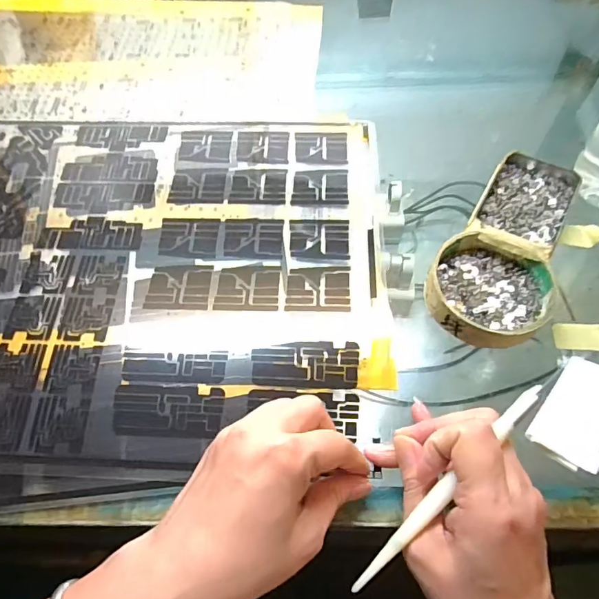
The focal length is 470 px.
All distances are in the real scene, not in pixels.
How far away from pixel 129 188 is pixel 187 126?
3.33 inches

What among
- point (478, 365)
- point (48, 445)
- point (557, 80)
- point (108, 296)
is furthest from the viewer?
point (557, 80)

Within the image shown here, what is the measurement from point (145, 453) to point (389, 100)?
24.79 inches

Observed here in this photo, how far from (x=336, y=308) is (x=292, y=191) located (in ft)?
0.38

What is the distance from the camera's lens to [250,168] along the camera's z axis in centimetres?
39.8

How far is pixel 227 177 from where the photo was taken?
0.39 metres

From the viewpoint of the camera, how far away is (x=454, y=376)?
486mm

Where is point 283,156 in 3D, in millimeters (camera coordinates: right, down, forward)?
(-14, -119, 407)

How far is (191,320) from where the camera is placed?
1.042ft

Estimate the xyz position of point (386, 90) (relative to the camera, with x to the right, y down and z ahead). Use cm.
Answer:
(12.7, -30.7, 73.5)

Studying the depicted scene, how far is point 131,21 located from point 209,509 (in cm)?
52.9

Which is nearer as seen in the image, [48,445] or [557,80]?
[48,445]

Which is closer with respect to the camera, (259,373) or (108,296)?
(259,373)

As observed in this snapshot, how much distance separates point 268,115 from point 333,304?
8.16 inches

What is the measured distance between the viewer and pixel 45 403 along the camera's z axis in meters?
0.29

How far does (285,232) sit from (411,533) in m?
0.23

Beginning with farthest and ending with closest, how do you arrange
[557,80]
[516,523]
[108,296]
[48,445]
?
[557,80]
[108,296]
[48,445]
[516,523]

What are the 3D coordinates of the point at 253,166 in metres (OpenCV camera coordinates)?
(-0.039, -0.108, 0.399)

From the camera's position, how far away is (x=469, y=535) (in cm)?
20.4

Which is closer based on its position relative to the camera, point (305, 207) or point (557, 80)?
point (305, 207)

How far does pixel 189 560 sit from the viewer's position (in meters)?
0.19

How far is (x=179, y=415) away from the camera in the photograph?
0.931 feet

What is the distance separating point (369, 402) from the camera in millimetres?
437
